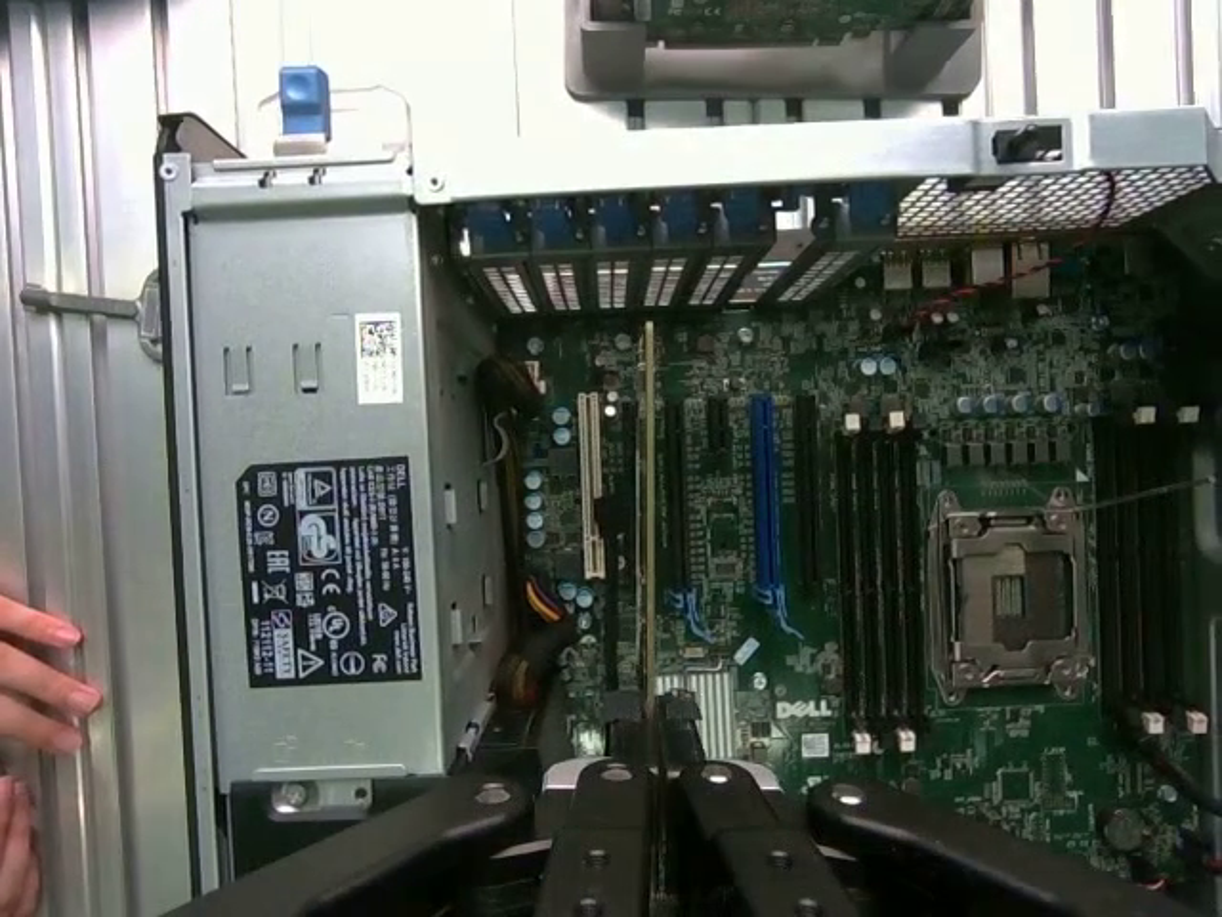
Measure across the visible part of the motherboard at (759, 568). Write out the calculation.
True span ≈ 31.5 cm
Edges: (530, 572), (1185, 563)
Span in the image = √((1185 − 530)² + (572 − 563)²) = 655 px
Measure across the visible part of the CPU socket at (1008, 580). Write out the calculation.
True span ≈ 8.5 cm
Edges: (1006, 508), (1012, 686)
Span in the image = √((1012 − 1006)² + (686 − 508)²) = 178 px
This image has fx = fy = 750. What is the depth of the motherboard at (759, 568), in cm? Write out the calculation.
Depth = focal length × true span ÷ span in the image = 750 × 31.5 ÷ 655 = 36.1 cm
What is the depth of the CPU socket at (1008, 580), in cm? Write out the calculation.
Depth = focal length × true span ÷ span in the image = 750 × 8.5 ÷ 178 = 35.8 cm
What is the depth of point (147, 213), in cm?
37.8
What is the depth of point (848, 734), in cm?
36.3
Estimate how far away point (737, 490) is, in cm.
36.2
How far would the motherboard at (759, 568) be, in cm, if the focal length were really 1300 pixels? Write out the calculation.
Depth = focal length × true span ÷ span in the image = 1300 × 31.5 ÷ 655 = 62.5 cm
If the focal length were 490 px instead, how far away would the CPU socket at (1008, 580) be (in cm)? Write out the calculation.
Depth = focal length × true span ÷ span in the image = 490 × 8.5 ÷ 178 = 23.4 cm
